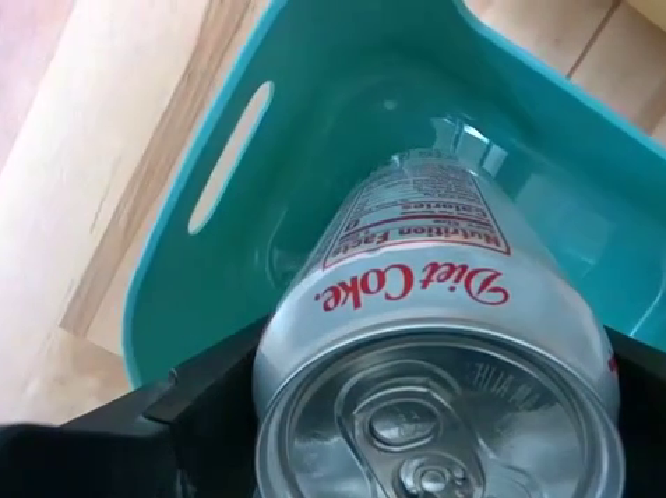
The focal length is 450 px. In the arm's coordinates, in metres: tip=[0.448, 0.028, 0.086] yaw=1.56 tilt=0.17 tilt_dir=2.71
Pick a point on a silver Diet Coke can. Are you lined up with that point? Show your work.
Silver Diet Coke can: pixel (437, 385)
Where the gripper would land: (425, 334)
Offset right in the image ≈ -0.005 m (as if seen from straight overhead; perspective puts the point's pixel right of the landing spot)
Offset up in the image ≈ 0.008 m (as if seen from straight overhead; perspective puts the point's pixel below the landing spot)
Image right, in the arm's axes = (cos(yaw), sin(yaw)) = (cos(1.56), sin(1.56)) = (0.011, 1.000)
Image up, in the arm's axes = (-sin(yaw), cos(yaw)) = (-1.000, 0.011)
Move = offset right × image right + offset up × image up = -0.005 × (0.011, 1.000) + 0.008 × (-1.000, 0.011) = (-0.008, -0.005) m
Target = tip + move = (0.448, 0.028) + (-0.008, -0.005) = (0.440, 0.023) m
Length of the move = √((-0.008)² + (-0.005)²) = 0.009 m
Lined up (within 0.02 m)? 0.009 < 0.02, so yes
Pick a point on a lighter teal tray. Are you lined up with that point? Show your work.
Lighter teal tray: pixel (394, 76)
Where the gripper would land: (425, 334)
Offset right in the image ≈ -0.002 m
Offset up in the image ≈ 0.073 m
Image right, in the arm's axes = (cos(yaw), sin(yaw)) = (cos(1.56), sin(1.56)) = (0.011, 1.000)
Image up, in the arm's axes = (-sin(yaw), cos(yaw)) = (-1.000, 0.011)
Move = offset right × image right + offset up × image up = -0.002 × (0.011, 1.000) + 0.073 × (-1.000, 0.011) = (-0.073, -0.001) m
Target = tip + move = (0.448, 0.028) + (-0.073, -0.001) = (0.375, 0.027) m
Length of the move = √((-0.073)² + (-0.001)²) = 0.073 m
Lined up (within 0.02 m)? 0.073 ≥ 0.02, so no
